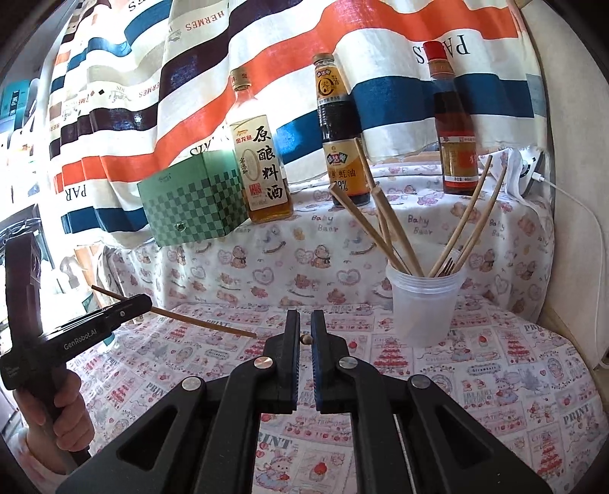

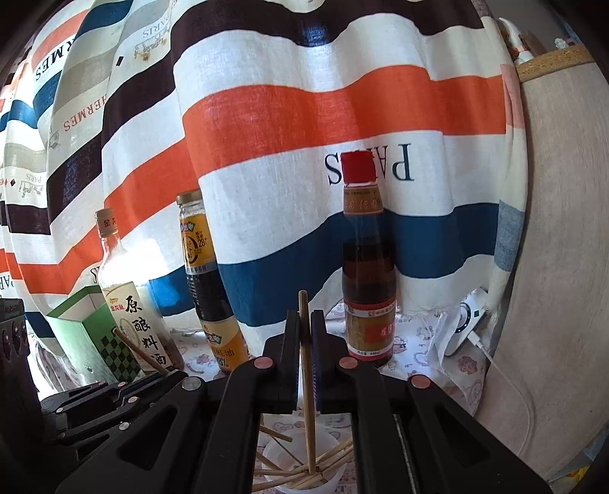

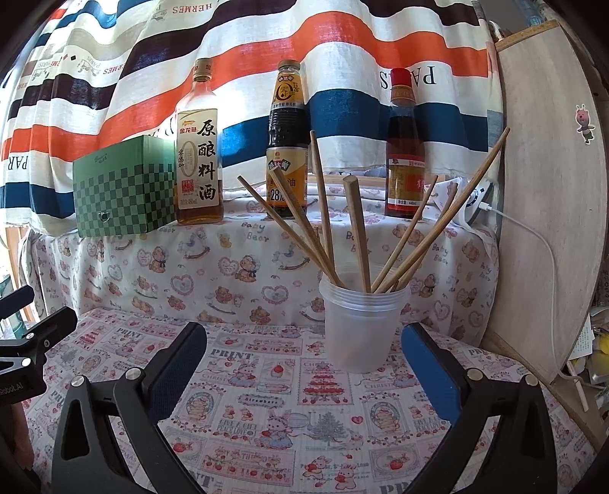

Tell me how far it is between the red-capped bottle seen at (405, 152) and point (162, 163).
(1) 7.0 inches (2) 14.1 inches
2
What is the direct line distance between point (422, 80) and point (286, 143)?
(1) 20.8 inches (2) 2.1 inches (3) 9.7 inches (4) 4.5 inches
3
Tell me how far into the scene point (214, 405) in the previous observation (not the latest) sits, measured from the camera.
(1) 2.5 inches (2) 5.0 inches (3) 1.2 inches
1
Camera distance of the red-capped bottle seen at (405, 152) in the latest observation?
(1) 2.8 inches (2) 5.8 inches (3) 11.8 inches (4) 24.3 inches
3
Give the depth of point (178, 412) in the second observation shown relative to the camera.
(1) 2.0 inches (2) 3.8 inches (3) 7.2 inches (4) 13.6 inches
1
